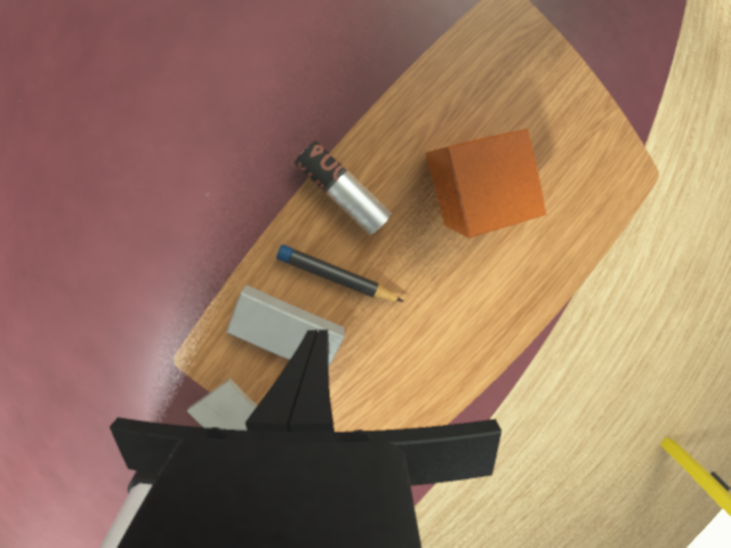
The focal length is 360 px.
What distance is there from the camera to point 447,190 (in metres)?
0.218

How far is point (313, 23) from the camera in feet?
0.696

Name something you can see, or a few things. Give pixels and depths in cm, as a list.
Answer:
- battery (342,187): 22.5 cm
- tile (223,408): 27.9 cm
- block (278,324): 24.9 cm
- marker (334,273): 24.9 cm

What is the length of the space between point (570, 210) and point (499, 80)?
11.7cm

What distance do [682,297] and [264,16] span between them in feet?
5.062

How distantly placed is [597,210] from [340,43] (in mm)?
242

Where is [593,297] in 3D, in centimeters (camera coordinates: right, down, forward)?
(71.0, 7.3, 98.1)

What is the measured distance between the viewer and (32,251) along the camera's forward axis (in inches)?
9.33

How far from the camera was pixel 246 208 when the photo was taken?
0.803 ft

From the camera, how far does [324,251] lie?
25.6 centimetres

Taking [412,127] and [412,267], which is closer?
[412,127]

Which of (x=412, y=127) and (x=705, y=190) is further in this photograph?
(x=705, y=190)

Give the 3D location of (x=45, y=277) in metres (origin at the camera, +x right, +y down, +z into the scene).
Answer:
(-0.296, 0.004, 0.244)

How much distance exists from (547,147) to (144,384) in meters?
0.395

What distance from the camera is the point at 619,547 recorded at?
1535 millimetres

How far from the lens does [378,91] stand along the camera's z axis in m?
0.229

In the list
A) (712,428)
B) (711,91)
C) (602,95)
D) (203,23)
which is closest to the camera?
(203,23)

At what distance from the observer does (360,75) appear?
22.5cm
